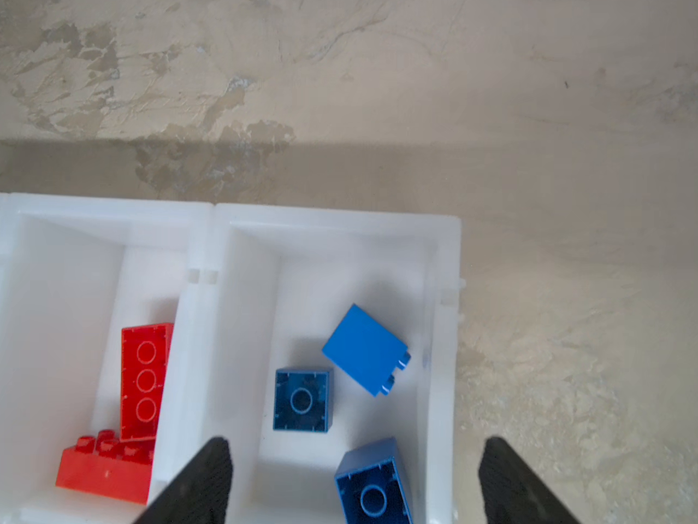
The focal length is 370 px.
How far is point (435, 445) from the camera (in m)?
0.154
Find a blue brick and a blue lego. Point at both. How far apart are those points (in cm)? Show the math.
Blue brick: at (302, 387), depth ≈ 22.1 cm
Blue lego: at (364, 348), depth ≈ 20.7 cm
Offset across the image ≈ 4.4 cm
Depth offset = 22.1 - 20.7 = 1.4 cm
Distance = √(offset across the image² + depth offset²) = √(4.4² + 1.4²) = 4.6 cm
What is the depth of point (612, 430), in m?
0.214
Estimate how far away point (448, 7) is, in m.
0.278
